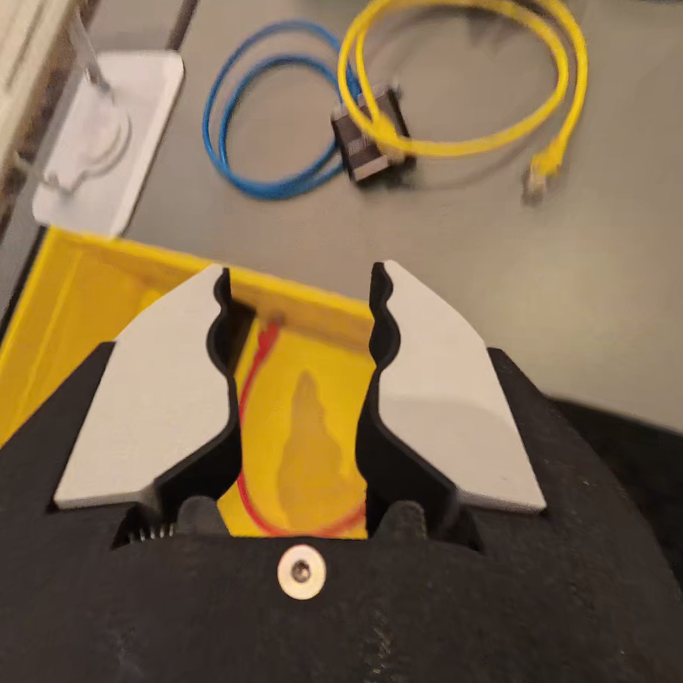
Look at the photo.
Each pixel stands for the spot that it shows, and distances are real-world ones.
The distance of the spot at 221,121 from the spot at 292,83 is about 7.9 centimetres.
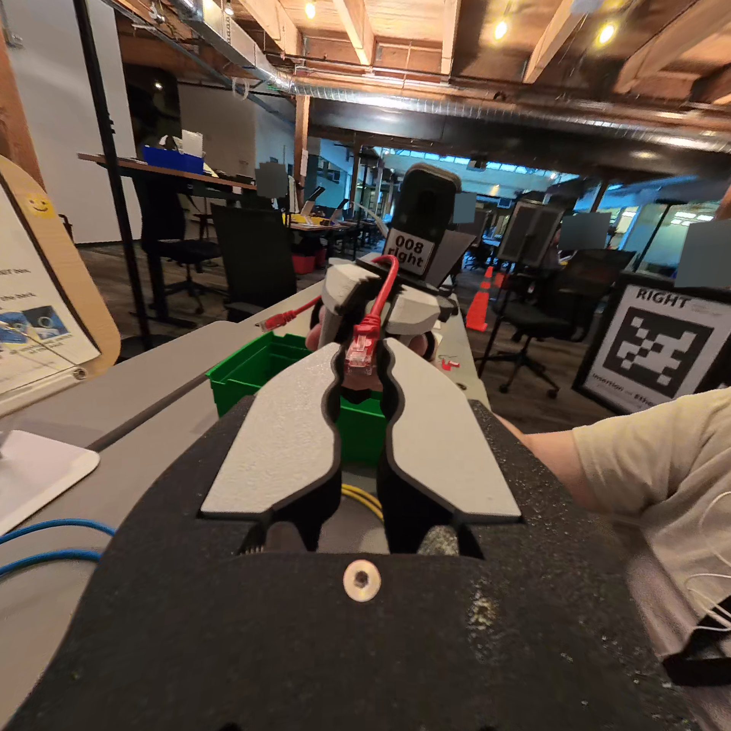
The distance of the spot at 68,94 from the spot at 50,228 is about 571.6 centimetres.
